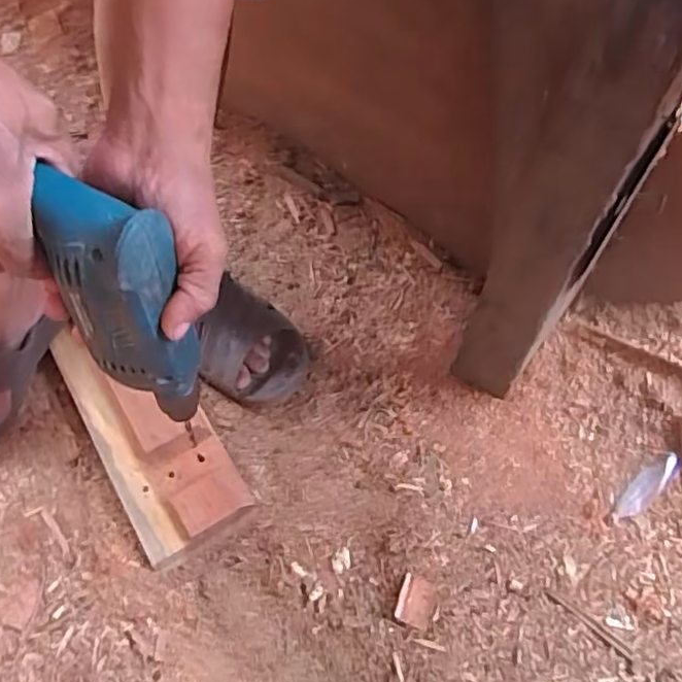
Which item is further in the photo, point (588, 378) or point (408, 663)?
point (588, 378)

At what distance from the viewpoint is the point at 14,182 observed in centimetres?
31.4

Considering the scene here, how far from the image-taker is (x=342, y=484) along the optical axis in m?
0.616

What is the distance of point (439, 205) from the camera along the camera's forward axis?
0.740m

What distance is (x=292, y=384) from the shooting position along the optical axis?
2.177 ft

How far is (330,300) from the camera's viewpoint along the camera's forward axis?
74.6 cm

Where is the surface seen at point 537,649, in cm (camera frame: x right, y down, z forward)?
(16.3, 25.6, 51.3)

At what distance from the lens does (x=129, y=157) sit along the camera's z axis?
36.0 centimetres

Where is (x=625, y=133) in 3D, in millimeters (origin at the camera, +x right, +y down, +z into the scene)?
(188, -137, 409)

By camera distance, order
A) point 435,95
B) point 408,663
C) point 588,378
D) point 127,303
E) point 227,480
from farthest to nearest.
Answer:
1. point 435,95
2. point 588,378
3. point 227,480
4. point 408,663
5. point 127,303

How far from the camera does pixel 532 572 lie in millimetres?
547

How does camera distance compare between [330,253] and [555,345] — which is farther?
[330,253]

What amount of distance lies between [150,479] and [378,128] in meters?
0.501

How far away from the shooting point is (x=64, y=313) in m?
0.397

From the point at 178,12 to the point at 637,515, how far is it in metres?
0.552

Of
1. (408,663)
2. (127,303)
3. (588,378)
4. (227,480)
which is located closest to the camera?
(127,303)

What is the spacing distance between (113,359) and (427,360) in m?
0.374

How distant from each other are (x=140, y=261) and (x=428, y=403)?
1.280 ft

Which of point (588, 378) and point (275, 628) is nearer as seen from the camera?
point (275, 628)

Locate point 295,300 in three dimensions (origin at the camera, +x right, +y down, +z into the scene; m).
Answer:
(-0.056, -0.049, 0.752)

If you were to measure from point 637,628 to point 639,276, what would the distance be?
0.328 meters

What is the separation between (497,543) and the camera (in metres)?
0.565

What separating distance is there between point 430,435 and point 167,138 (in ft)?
1.296
